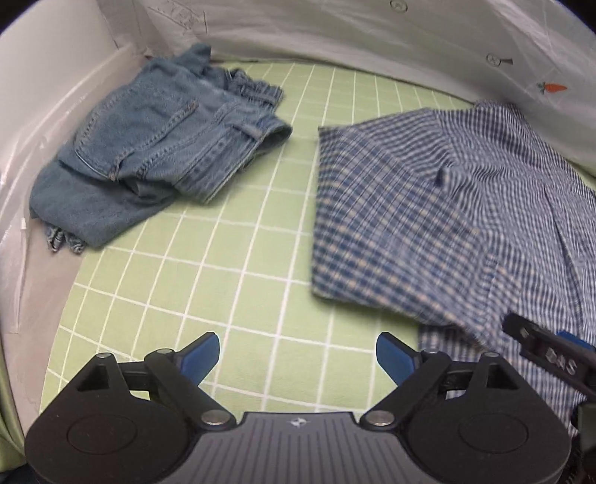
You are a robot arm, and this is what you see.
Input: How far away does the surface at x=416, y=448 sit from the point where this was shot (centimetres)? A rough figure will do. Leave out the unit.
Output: 5
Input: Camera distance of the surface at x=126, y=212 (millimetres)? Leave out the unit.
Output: 237
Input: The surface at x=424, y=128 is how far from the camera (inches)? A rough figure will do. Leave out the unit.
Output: 12
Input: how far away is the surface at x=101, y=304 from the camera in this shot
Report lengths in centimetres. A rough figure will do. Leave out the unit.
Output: 20
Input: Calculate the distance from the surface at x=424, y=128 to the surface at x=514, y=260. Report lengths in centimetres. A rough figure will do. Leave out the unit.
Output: 20
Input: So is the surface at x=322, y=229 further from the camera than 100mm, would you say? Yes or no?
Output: yes
